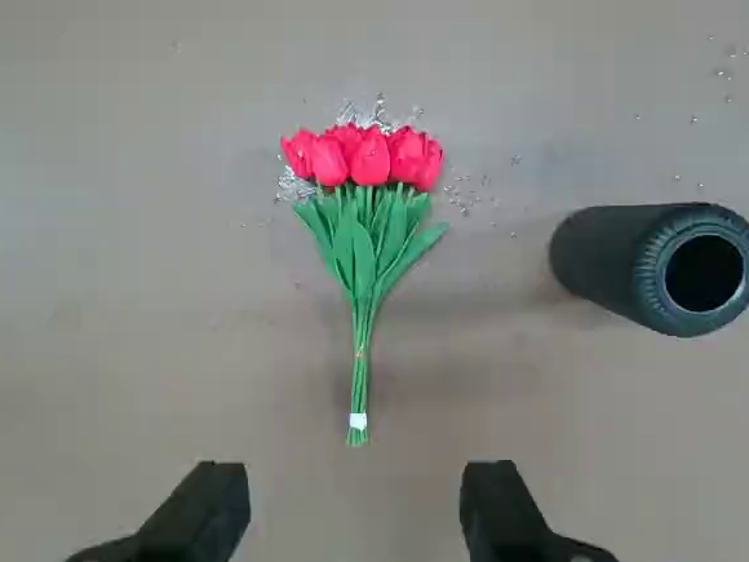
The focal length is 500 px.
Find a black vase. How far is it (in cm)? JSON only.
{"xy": [676, 268], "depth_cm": 35.3}
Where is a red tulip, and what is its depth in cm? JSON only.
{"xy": [371, 158], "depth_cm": 46.9}
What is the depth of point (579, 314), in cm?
53.8
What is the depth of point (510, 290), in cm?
53.4
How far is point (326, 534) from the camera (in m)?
0.59
